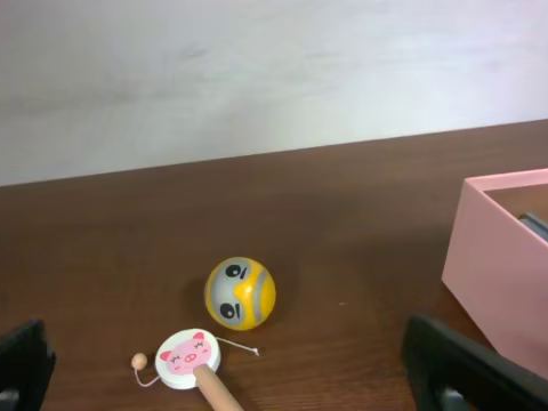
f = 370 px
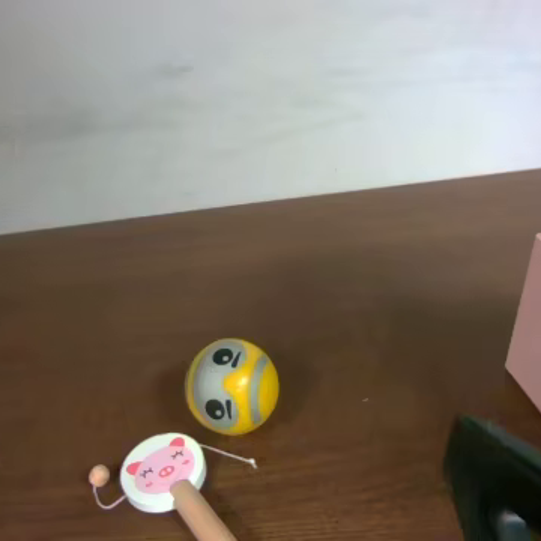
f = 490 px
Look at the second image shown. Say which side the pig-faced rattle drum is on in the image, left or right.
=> left
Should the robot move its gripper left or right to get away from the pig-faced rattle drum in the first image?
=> right
